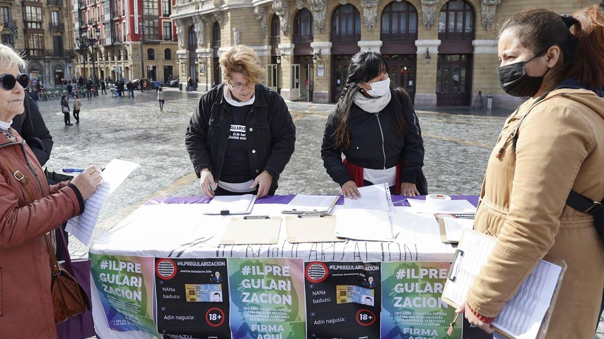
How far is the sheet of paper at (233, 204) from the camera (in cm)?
313.5
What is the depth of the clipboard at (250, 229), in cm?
260.0
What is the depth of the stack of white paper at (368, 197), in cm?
310.4
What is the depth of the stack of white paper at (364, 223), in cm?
260.5
